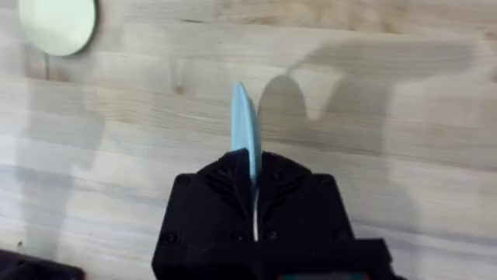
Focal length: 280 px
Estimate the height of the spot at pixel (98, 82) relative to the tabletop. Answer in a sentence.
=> It's 0.0cm up.
